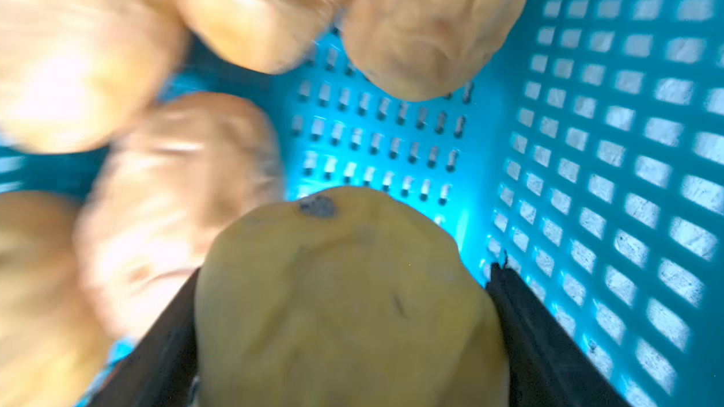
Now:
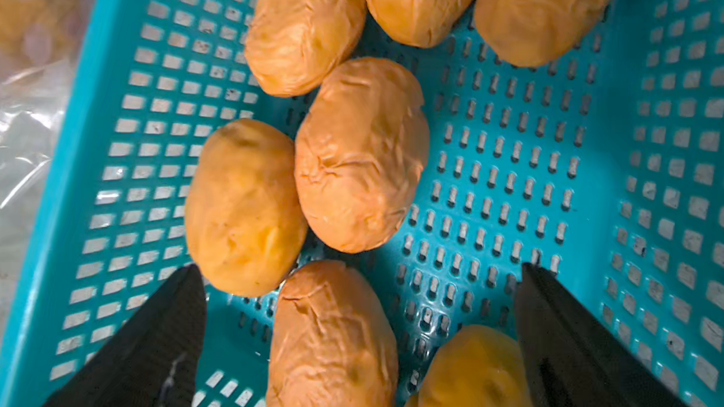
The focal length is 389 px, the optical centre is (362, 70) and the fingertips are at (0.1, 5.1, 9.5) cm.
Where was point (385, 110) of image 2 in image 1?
[221, 186]
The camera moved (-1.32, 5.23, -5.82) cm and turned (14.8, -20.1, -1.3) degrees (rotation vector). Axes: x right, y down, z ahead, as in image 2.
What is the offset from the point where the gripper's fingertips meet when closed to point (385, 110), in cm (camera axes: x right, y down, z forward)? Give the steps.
In image 1: (221, 186)
Lens distortion: small
With the camera's turn undone = (221, 186) rotated by (-14.8, 20.1, 1.3) degrees = (353, 294)
Shift in y = 294 - 110 = 184 px
Pixels from centre = 294 - 70 = 224 px
Depth = (focal length * move down - pixels from centre * move ahead) / shift = (389 * 5.23 - 224 * (-5.82)) / 184 = (2034.47 - (-1303.68)) / 184 = 3338.15 / 184 = 18.1 cm
Right of the camera ~ 1.1 cm
Down from the camera ~ 1.7 cm
From the fingertips = (right, down, depth) - fingertips = (1.1, 1.7, 18.1) - (0.1, 5.1, 9.5) = (1.0, -3.4, 8.6) cm
Is that point where the fingertips would close? no
